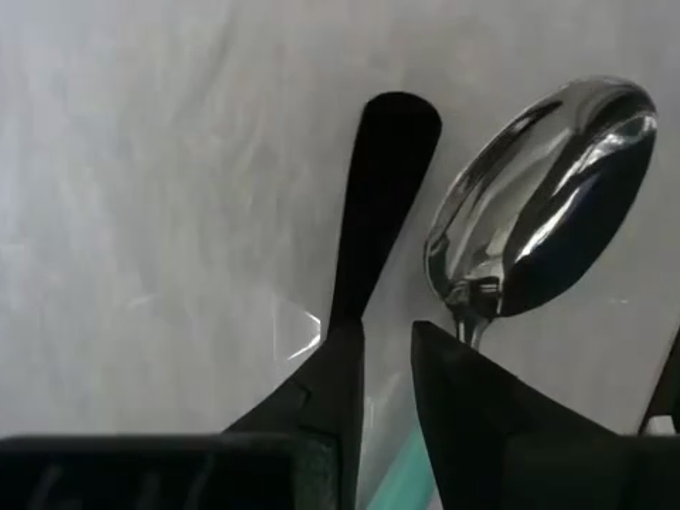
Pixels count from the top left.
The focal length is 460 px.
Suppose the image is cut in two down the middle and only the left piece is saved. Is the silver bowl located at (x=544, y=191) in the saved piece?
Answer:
no
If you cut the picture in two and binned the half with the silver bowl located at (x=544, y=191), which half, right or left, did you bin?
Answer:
right
